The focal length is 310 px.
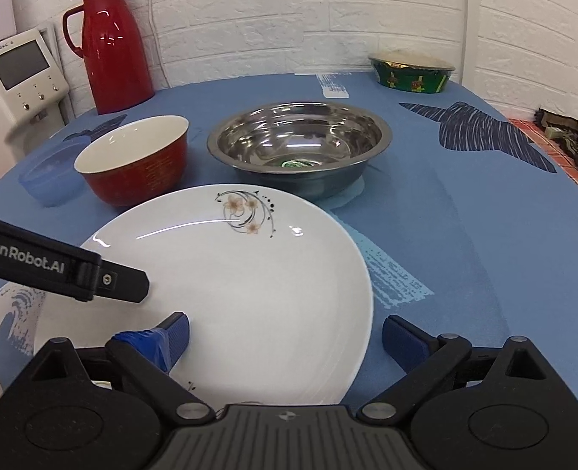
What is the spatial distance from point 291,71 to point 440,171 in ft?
1.513

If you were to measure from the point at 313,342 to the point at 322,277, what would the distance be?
3.7 centimetres

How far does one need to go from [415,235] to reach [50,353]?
8.25 inches

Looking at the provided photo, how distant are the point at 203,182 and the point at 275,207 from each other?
0.352 feet

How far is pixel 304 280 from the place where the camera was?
170 millimetres

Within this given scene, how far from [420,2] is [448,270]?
59.8cm

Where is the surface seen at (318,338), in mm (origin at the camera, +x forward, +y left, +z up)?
(140, -13, -47)

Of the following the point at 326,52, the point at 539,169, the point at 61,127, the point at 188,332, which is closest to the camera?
the point at 188,332

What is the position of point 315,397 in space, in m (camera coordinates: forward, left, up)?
(0.104, -0.010, -0.059)

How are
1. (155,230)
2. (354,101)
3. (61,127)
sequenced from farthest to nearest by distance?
(61,127)
(354,101)
(155,230)

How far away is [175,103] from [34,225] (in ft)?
1.134

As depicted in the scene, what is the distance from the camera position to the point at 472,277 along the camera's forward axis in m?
0.173

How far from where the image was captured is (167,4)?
0.506 metres

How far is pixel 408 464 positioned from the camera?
0.130 feet

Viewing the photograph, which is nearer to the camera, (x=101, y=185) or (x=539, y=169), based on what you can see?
(x=101, y=185)

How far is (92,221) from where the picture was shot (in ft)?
0.816

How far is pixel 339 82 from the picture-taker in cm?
51.8

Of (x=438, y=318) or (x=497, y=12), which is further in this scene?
(x=497, y=12)

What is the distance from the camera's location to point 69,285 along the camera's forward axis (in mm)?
103

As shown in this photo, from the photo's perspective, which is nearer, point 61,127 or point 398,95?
point 398,95

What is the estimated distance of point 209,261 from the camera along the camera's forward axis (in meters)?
0.192

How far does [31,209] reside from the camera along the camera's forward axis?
28.4cm

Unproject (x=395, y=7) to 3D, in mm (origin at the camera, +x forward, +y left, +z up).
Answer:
(492, -212, 457)
